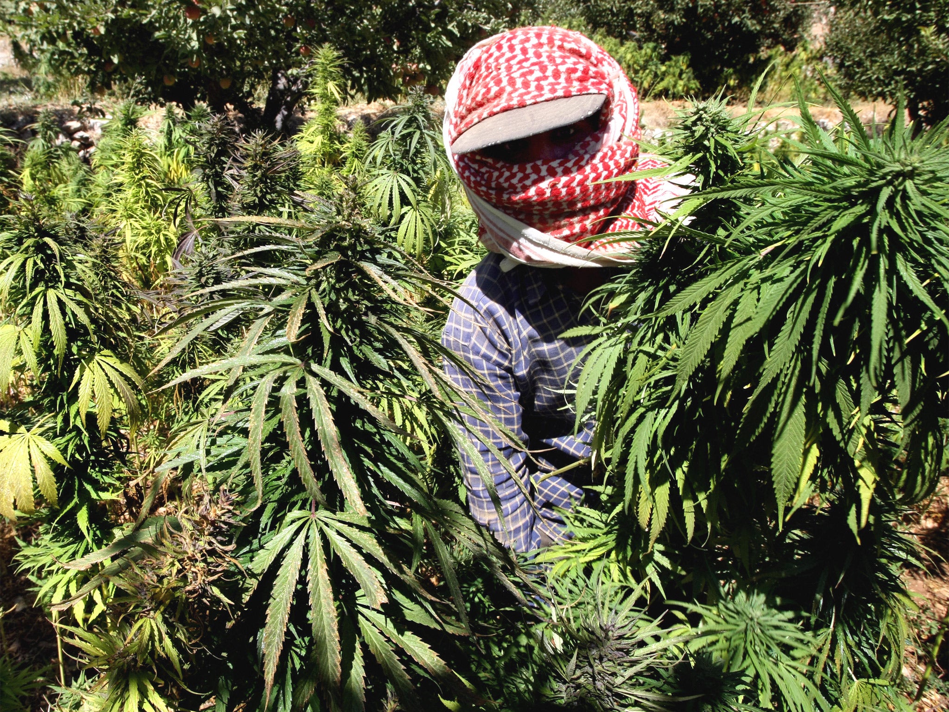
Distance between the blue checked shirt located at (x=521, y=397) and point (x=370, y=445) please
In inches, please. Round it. Close to 18 inches.
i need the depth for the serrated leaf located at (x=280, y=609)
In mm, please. I'd estimate 578 millimetres.
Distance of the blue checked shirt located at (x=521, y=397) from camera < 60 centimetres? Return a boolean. False
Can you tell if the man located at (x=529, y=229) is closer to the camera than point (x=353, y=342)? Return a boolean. False
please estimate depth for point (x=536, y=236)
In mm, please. 916 millimetres, roughly.
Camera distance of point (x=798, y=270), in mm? 560 millimetres from the camera.
